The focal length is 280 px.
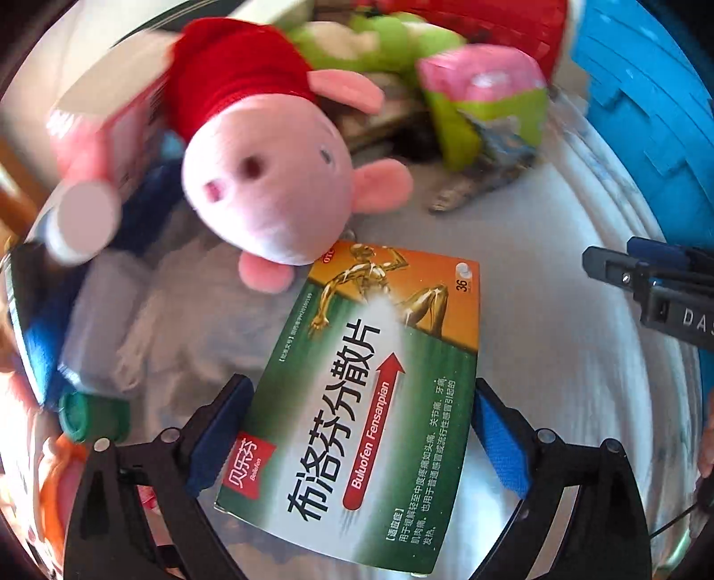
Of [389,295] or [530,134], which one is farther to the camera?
[530,134]

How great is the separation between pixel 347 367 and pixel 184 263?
12.8 centimetres

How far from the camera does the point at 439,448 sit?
7.9cm

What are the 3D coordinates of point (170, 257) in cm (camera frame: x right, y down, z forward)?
(-12.3, -2.8, 15.3)

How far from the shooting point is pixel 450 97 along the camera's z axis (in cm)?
14.1

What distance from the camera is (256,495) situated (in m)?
0.07

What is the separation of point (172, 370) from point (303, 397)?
0.291ft

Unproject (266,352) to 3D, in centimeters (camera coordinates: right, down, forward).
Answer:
(-4.3, 2.5, 12.7)

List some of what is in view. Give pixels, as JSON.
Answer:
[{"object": "plush pig", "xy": [267, 188]}]

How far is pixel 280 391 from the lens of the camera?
92 mm

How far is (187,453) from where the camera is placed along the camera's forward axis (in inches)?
2.21

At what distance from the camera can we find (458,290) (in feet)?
0.35

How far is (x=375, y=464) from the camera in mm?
78

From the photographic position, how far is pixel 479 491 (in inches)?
3.70

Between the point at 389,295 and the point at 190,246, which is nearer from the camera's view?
the point at 389,295

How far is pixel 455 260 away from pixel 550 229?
0.10m

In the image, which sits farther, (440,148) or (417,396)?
(440,148)

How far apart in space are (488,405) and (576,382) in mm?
81
